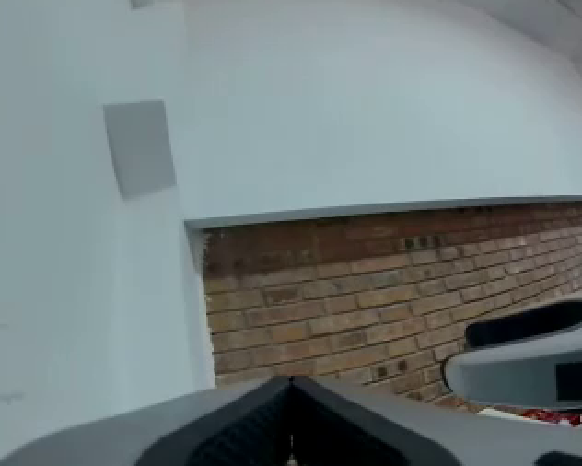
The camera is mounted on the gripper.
Seen from the camera, point column 128, row 214 lies at a depth of 0.636 m.
Of point column 83, row 65 and point column 444, row 302, the camera is farther from point column 444, row 302.
The range from the camera to point column 247, row 43 is 0.980 m.
The distance from the camera to point column 481, row 358 comes out to 0.119 m.
The z-distance from the camera to point column 356, row 236 is 0.960 m.
By my estimate, point column 46, row 315 is 0.306 m from the camera.
